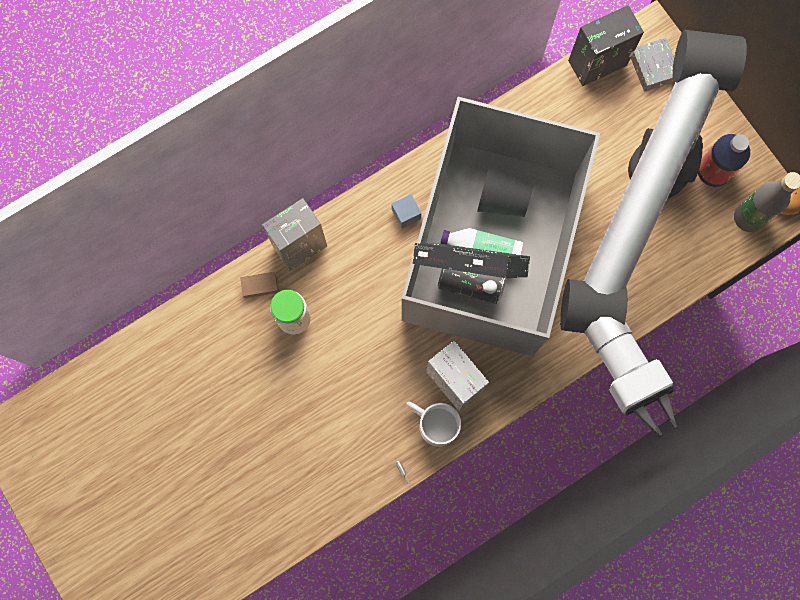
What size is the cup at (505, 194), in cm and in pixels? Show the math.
Physical size ≈ 8.9 cm
Opposite edges: (483, 188), (528, 201)
Size in the image = √((528 - 483)² + (201 - 188)²) = 47 px
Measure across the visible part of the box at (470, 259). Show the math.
Physical size ≈ 19.6 cm
Opposite edges: (414, 252), (528, 268)
Size in the image = √((528 - 414)² + (268 - 252)²) = 115 px
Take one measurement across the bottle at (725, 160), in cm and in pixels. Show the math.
Physical size ≈ 6.5 cm
Opposite edges: (712, 147), (736, 171)
Size in the image = √((736 - 712)² + (171 - 147)²) = 34 px
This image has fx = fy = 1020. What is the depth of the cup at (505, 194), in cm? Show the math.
Distance = focal length × physical size / size in the image = 1020 × 8.9 / 47 = 193.1 cm
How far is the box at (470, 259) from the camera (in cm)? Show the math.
Distance = focal length × physical size / size in the image = 1020 × 19.6 / 115 = 173.8 cm
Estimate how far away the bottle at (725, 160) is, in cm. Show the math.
Distance = focal length × physical size / size in the image = 1020 × 6.5 / 34 = 195.0 cm
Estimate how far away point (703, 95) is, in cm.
169.2
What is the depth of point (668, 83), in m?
2.050
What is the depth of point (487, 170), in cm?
201.5
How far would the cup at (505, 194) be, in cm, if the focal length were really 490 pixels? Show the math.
Distance = focal length × physical size / size in the image = 490 × 8.9 / 47 = 92.8 cm
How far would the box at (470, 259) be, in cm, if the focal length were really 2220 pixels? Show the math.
Distance = focal length × physical size / size in the image = 2220 × 19.6 / 115 = 378.4 cm
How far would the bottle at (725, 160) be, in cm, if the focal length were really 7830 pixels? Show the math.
Distance = focal length × physical size / size in the image = 7830 × 6.5 / 34 = 1496.9 cm
